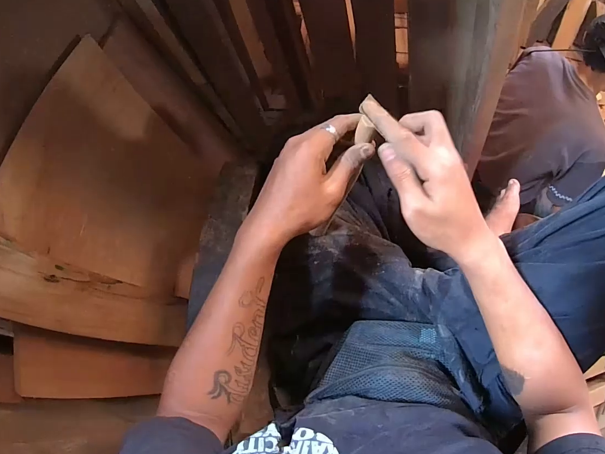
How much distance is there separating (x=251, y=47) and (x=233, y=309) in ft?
2.617

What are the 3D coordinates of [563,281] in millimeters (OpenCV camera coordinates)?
(266, 66, 269)

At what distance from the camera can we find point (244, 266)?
0.295m

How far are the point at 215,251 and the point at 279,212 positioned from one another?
5.19 inches

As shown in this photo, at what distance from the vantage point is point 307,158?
298 millimetres

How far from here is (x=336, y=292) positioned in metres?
0.475

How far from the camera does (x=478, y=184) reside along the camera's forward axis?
852mm

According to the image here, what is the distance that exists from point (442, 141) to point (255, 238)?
7.73 inches

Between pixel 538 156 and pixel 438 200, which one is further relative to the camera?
pixel 538 156

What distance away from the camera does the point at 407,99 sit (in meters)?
0.988

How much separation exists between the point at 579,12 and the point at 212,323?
1985 mm

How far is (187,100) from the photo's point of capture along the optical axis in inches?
27.98

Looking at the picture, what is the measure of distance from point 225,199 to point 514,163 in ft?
2.402

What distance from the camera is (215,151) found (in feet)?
2.774

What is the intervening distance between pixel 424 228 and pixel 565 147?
67.2cm

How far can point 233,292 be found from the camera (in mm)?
297

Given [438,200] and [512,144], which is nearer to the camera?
[438,200]

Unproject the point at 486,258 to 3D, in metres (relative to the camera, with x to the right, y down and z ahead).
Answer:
(0.165, 0.033, 0.272)

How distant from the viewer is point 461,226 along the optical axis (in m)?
0.274

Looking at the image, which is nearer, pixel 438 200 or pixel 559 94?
pixel 438 200

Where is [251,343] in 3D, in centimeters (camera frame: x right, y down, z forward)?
(-5.2, 11.6, 31.7)
